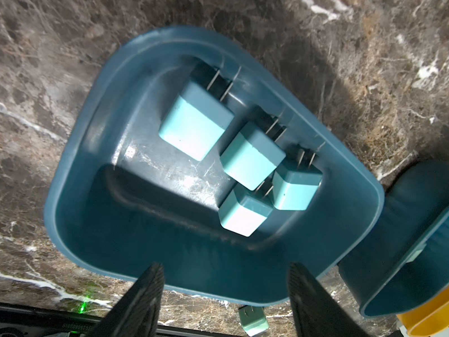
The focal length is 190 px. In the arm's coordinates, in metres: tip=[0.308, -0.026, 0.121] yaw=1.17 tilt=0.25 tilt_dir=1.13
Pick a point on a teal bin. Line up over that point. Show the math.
Teal bin: at (437, 194)
Where the gripper would land: (198, 169)
Gap right in the image ≈ 0.258 m
Gap up in the image ≈ -0.036 m
Image right, in the arm's axes = (cos(yaw), sin(yaw)) = (cos(1.17), sin(1.17)) = (0.390, 0.921)
Image up, in the arm's axes = (-sin(yaw), cos(yaw)) = (-0.921, 0.390)
Move = gap right × image right + gap up × image up = 0.258 × (0.390, 0.921) + (-0.036) × (-0.921, 0.390) = (0.134, 0.224) m
New position = tip + move = (0.308, -0.026) + (0.134, 0.224) = (0.442, 0.198) m
Length of the move = √(0.134² + 0.224²) = 0.261 m
Already lined up (within 0.02 m)? 0.261 ≥ 0.02, so no
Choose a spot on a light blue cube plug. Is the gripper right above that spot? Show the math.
Light blue cube plug: at (198, 120)
Where the gripper would land: (198, 169)
Gap right in the image ≈ 0.000 m
Gap up in the image ≈ 0.053 m
Image right, in the arm's axes = (cos(yaw), sin(yaw)) = (cos(1.17), sin(1.17)) = (0.390, 0.921)
Image up, in the arm's axes = (-sin(yaw), cos(yaw)) = (-0.921, 0.390)
Move = gap right × image right + gap up × image up = 0.000 × (0.390, 0.921) + 0.053 × (-0.921, 0.390) = (-0.049, 0.021) m
New position = tip + move = (0.308, -0.026) + (-0.049, 0.021) = (0.259, -0.005) m
Length of the move = √((-0.049)² + 0.021²) = 0.053 m
Lined up (within 0.02 m)? 0.053 ≥ 0.02, so no
